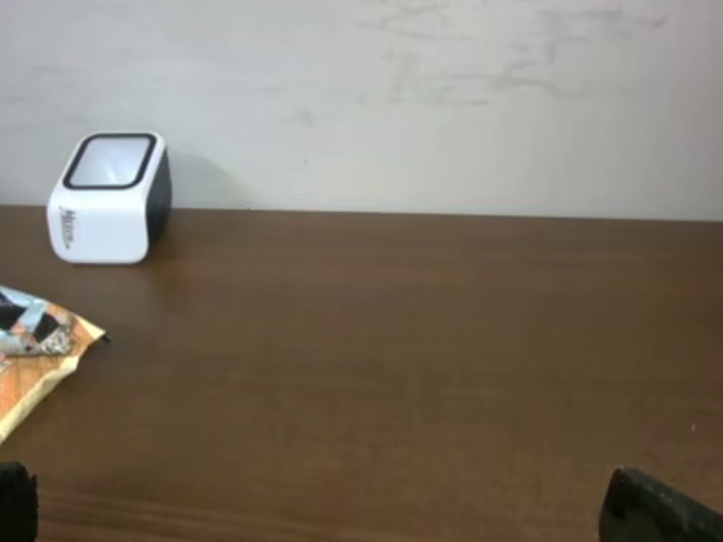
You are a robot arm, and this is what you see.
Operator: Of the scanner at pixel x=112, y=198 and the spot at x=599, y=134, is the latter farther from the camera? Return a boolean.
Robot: true
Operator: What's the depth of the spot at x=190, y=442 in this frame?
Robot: approx. 33.2 centimeters
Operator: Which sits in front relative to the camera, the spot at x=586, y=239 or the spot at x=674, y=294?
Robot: the spot at x=674, y=294
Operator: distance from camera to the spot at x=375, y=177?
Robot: approx. 61.6 centimeters
